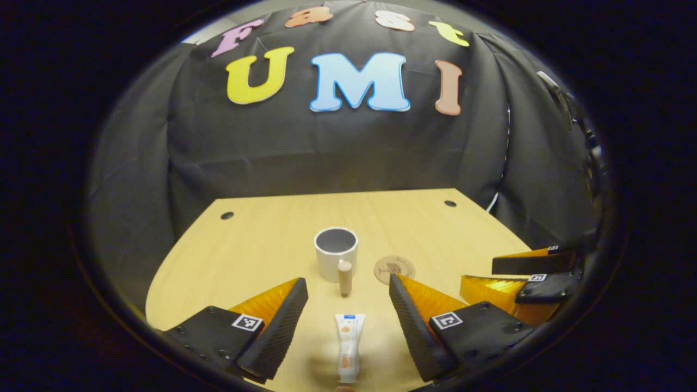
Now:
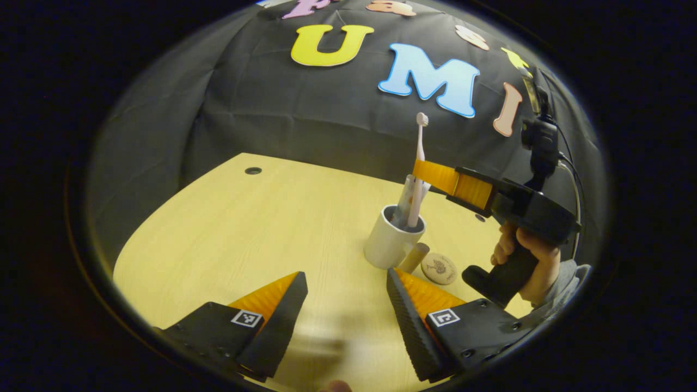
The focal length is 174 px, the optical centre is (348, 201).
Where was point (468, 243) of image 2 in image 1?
[432, 236]
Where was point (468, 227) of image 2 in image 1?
[433, 219]
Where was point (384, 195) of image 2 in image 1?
[343, 208]
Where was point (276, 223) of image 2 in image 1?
[246, 254]
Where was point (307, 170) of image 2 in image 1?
[271, 202]
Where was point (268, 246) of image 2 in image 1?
[242, 274]
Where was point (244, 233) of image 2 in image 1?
[224, 266]
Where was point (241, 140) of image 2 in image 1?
[213, 187]
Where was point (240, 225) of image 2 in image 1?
[221, 260]
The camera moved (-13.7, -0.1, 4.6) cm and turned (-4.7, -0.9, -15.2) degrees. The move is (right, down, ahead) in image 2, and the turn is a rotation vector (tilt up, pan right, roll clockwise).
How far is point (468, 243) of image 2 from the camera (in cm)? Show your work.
In image 1: (432, 236)
Lens distortion: too large to triangulate
Estimated depth ≈ 45.5 cm
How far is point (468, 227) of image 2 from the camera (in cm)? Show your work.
In image 1: (433, 219)
Lens distortion: too large to triangulate
Estimated depth ≈ 54.3 cm
